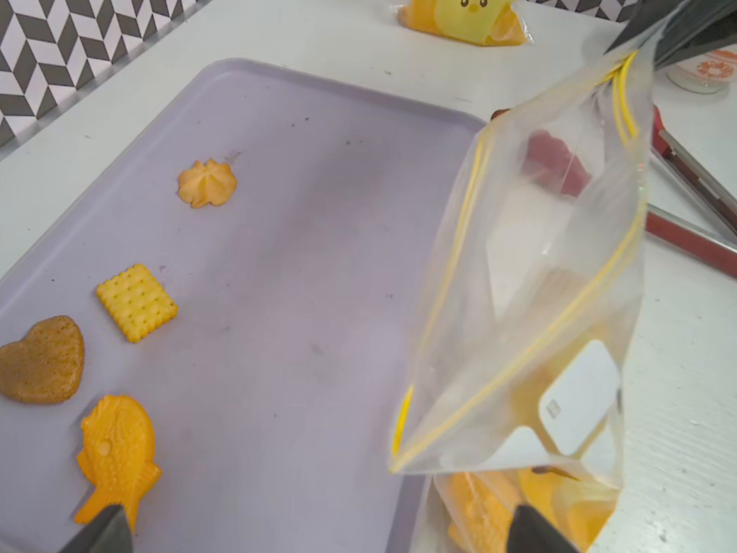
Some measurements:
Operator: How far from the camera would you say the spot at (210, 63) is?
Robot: 17.4 inches.
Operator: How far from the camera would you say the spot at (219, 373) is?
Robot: 10.5 inches.
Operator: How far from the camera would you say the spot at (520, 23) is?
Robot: 20.0 inches.
